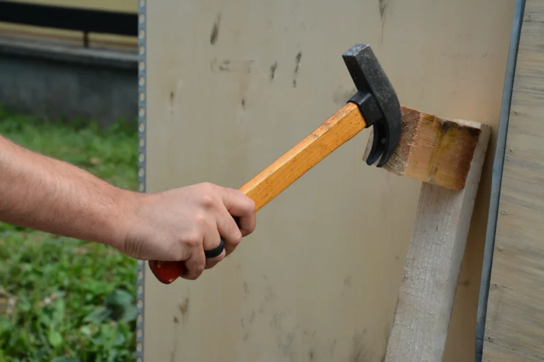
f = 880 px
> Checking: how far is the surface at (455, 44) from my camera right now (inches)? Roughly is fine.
about 35 inches
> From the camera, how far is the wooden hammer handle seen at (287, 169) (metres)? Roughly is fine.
about 0.84 metres
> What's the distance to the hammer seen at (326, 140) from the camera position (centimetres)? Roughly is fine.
about 85 centimetres
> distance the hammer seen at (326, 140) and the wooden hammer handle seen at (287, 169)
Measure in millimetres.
about 48 millimetres
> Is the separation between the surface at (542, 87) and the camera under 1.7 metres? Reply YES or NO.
YES
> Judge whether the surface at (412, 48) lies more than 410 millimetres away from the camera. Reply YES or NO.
YES
